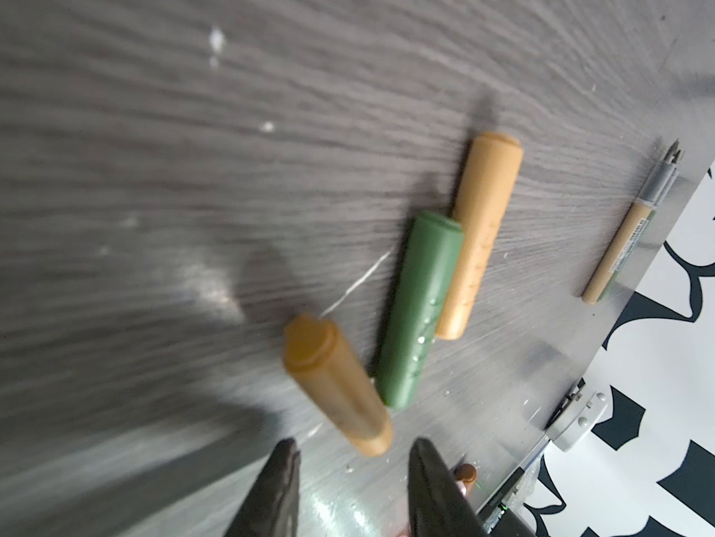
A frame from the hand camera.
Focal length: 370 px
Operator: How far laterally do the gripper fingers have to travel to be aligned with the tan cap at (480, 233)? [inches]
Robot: 1.4 inches to the right
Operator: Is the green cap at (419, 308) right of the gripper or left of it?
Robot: right
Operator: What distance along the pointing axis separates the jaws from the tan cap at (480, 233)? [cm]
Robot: 2.6 centimetres
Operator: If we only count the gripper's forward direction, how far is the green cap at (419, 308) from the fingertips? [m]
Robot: 0.016 metres
